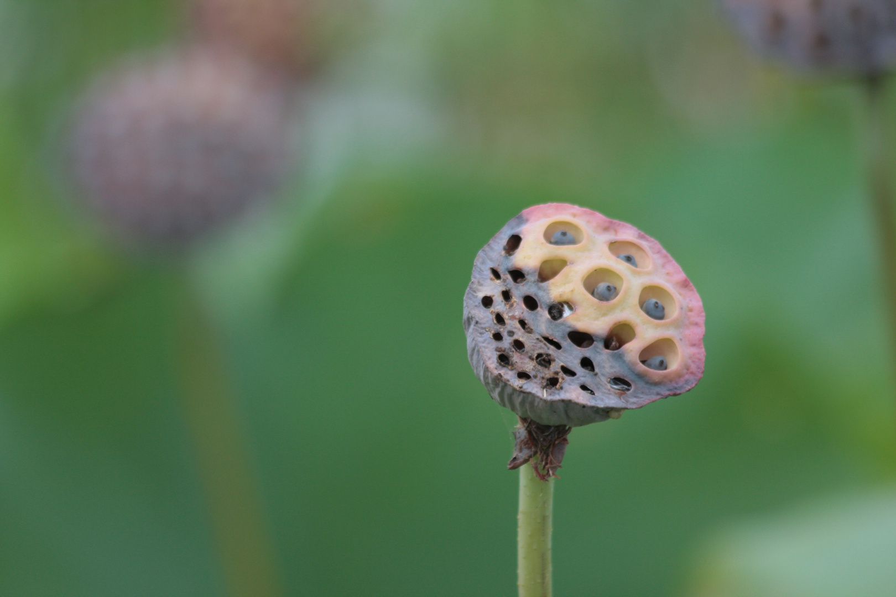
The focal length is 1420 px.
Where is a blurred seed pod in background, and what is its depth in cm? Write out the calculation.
Position in the image: (179, 143)
Endpoints: (75, 181), (288, 104)
Size in pixels = sqrt((288 - 75)**2 + (181 - 104)**2) = 226 px
True size ~ 9.5 cm
Depth = focal length * true size / size in pixels = 1420 * 9.5 / 226 = 59.7 cm
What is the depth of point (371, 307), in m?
0.712
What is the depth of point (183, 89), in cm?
60.4
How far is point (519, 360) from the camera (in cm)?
27.6
